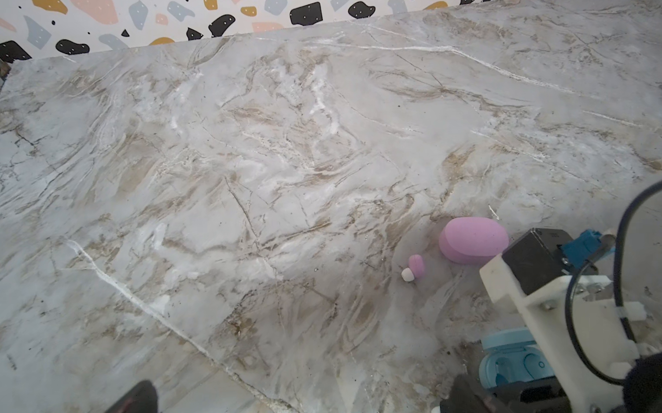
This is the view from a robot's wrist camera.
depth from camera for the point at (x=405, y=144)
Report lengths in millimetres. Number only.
391
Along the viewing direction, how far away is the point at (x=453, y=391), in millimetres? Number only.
93
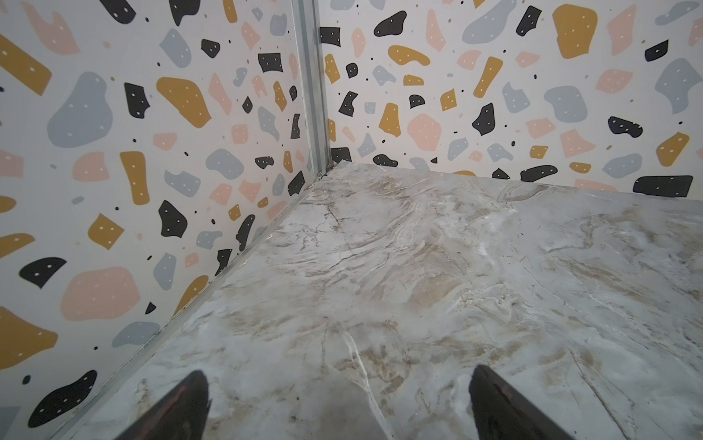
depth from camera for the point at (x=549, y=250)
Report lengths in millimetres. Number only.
308
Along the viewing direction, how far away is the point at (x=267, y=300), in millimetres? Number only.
265
